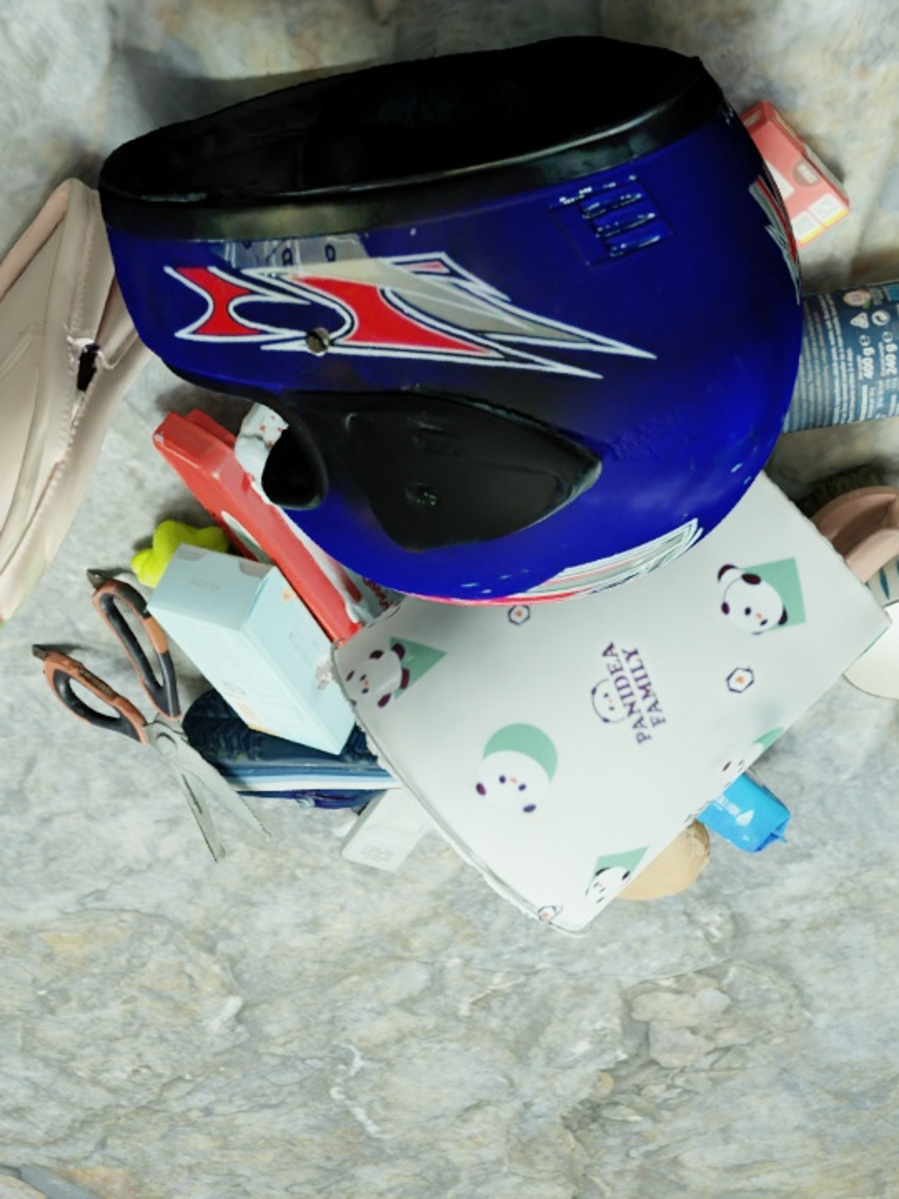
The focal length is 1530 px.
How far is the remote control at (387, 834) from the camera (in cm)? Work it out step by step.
Edge pixels: (407, 790), (347, 859)
Actual size parallel to the image plane ≈ 7.1 cm
Size in the image = √((407 - 347)² + (859 - 790)²) = 91 px
Distance from the camera = focal length · actual size / size in the image = 1530 · 7.1 / 91 = 119.4 cm
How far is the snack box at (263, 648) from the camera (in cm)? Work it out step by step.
Edge pixels: (175, 550), (346, 742)
Actual size parallel to the image plane ≈ 16.6 cm
Size in the image = √((346 - 175)² + (742 - 550)²) = 257 px
Distance from the camera = focal length · actual size / size in the image = 1530 · 16.6 / 257 = 98.8 cm
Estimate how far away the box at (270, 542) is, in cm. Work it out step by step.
Edge pixels: (167, 416), (364, 626)
Actual size parallel to the image plane ≈ 17.9 cm
Size in the image = √((364 - 167)² + (626 - 416)²) = 288 px
Distance from the camera = focal length · actual size / size in the image = 1530 · 17.9 / 288 = 95.1 cm
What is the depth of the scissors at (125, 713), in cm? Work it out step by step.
Edge pixels: (91, 596), (223, 851)
Actual size parallel to the image plane ≈ 19.8 cm
Size in the image = √((223 - 91)² + (851 - 596)²) = 287 px
Distance from the camera = focal length · actual size / size in the image = 1530 · 19.8 / 287 = 105.6 cm
